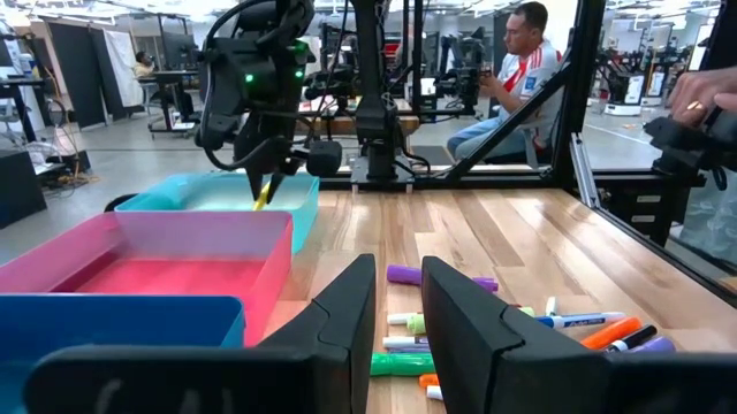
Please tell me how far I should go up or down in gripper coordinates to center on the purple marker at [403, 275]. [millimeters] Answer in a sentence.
The gripper's vertical error to the purple marker at [403, 275], expressed in its own frame, is 150 mm down.
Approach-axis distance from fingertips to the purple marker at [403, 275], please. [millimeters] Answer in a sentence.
The axial distance from the jaws to the purple marker at [403, 275] is 261 mm.
